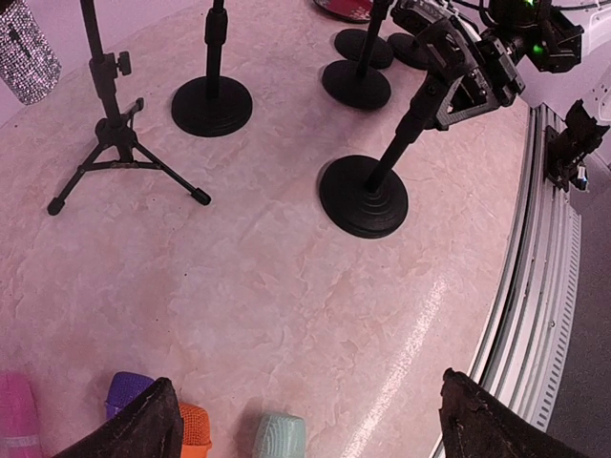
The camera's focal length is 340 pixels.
Prompt: If a pan meant to centre the tripod stand @ (113,129) went the right way but far too far, which edge of the view would the tripod stand @ (113,129) drift toward, left or right?
Response: Right.

Prompt: If the camera panned left, would the tripod stand @ (113,129)'s distance from the centre of the view grow?
Response: No.

